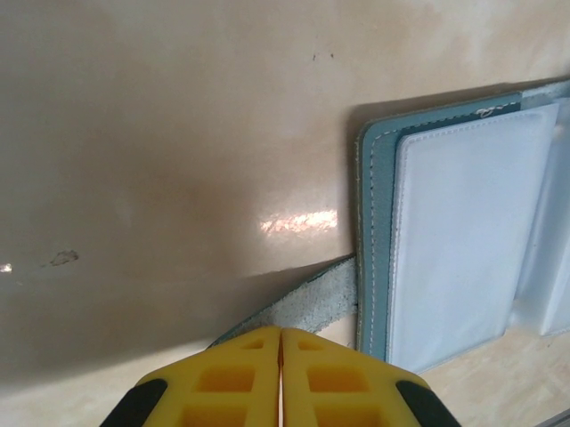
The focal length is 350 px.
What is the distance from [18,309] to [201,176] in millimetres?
50

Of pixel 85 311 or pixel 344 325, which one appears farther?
pixel 344 325

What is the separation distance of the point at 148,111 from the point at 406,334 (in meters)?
0.107

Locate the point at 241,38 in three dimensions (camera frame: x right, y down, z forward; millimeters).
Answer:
(-8, -38, 74)

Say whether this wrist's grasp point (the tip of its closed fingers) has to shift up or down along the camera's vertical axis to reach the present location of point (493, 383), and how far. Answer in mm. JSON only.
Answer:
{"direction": "down", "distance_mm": 53}

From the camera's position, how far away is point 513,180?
0.367 ft

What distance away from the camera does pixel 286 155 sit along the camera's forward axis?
8.8cm

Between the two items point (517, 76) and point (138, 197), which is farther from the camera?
point (517, 76)

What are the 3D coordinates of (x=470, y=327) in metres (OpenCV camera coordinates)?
(0.074, 0.043, 0.134)

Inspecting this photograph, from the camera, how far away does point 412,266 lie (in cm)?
10.9

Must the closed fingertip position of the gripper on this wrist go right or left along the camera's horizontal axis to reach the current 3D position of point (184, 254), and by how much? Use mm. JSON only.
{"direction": "left", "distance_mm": 24}

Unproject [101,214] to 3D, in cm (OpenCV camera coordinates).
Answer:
(-3.9, 0.0, 7.7)

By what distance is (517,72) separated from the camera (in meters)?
0.106

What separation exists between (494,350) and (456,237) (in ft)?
0.303

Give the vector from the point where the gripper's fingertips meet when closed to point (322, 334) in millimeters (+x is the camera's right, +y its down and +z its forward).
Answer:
(14, 4, 21)

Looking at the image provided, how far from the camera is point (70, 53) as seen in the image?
64 mm

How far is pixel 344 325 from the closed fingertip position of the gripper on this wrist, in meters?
0.032

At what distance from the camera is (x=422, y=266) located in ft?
0.364

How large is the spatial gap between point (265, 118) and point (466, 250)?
8.1 cm

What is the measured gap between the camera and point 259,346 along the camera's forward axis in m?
0.082

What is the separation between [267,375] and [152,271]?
39mm

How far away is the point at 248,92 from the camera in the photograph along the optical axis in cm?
7.9

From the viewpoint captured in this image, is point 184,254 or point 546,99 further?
point 546,99

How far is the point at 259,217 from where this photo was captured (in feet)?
0.300
